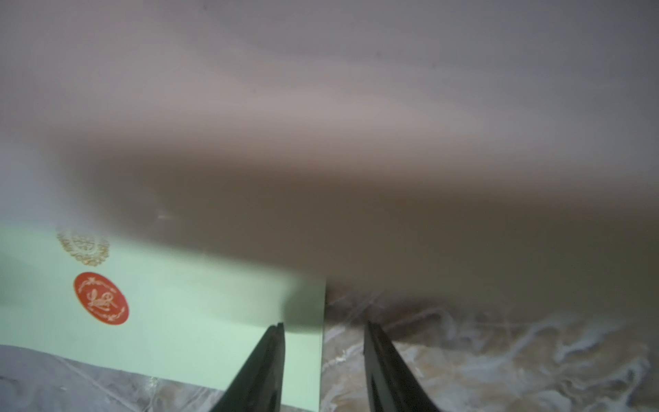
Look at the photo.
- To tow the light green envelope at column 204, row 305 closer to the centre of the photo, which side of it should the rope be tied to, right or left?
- Right.
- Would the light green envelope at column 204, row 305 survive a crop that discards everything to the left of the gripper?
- No.
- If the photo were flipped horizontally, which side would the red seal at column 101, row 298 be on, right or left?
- Right.
